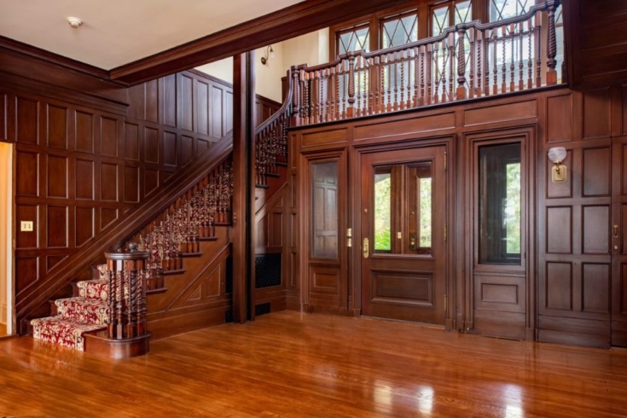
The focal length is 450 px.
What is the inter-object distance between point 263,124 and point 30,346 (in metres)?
3.87

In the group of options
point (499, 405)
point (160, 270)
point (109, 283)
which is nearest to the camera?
point (499, 405)

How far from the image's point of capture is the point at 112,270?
4195 mm

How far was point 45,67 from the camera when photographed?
5.08 metres

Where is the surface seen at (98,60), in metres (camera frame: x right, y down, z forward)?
(-2.53, -1.74, 5.26)

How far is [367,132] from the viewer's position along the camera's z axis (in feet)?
20.0

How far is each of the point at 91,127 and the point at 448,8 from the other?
5.81 meters

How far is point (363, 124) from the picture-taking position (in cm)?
612

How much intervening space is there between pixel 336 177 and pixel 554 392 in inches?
154

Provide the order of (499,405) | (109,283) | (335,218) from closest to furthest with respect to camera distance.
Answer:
(499,405) < (109,283) < (335,218)

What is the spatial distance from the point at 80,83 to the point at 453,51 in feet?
15.0

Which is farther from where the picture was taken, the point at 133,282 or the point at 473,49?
the point at 473,49

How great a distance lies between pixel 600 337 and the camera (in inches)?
181

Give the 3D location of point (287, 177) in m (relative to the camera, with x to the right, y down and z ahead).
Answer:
(-0.40, -0.47, 6.75)

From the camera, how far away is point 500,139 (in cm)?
518

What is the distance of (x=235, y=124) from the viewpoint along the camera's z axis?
5723mm

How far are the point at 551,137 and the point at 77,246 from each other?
5.60 metres

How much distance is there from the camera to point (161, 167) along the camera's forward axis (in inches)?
255

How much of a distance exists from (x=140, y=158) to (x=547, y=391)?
5416 millimetres

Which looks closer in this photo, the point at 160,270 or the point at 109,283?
the point at 109,283

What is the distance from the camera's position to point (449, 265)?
5.41 meters

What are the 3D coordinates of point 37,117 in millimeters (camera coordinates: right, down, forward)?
(-3092, -1026, 5000)

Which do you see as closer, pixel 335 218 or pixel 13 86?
pixel 13 86
